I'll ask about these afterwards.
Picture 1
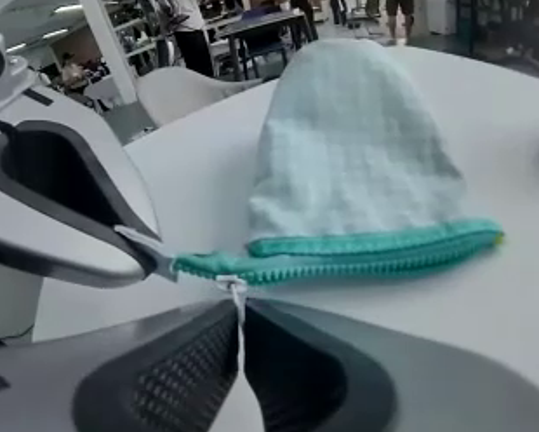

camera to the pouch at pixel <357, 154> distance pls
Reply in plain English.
It's about 162 millimeters away.
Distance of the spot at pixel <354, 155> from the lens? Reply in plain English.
Roughly 161 millimeters.
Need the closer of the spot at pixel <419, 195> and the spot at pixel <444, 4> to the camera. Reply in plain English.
The closer one is the spot at pixel <419, 195>.
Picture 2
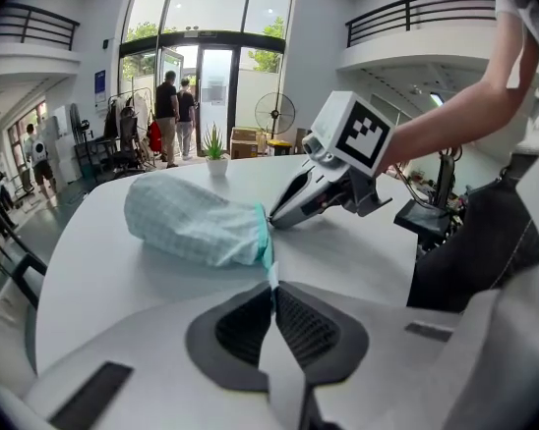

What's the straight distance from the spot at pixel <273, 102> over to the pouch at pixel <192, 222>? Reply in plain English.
Estimated: 3157 millimeters.
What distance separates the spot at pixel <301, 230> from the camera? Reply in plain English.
I'd estimate 240 millimeters.
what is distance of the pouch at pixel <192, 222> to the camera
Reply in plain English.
That's 162 millimeters.
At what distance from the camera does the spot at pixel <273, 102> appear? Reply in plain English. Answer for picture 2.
Around 2434 millimeters.
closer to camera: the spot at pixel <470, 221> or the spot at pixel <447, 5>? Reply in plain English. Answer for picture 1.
The spot at pixel <470, 221> is closer to the camera.
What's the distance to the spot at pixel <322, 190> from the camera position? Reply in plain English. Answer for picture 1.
Approximately 152 millimeters.
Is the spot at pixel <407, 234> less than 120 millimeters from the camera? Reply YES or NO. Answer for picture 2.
NO
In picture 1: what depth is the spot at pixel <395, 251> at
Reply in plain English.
120 millimeters or so.
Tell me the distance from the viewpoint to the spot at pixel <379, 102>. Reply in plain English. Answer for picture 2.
The spot at pixel <379, 102> sits about 2691 millimeters away.
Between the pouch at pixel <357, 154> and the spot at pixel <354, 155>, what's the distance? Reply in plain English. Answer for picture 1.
Best guess: 3 millimeters.
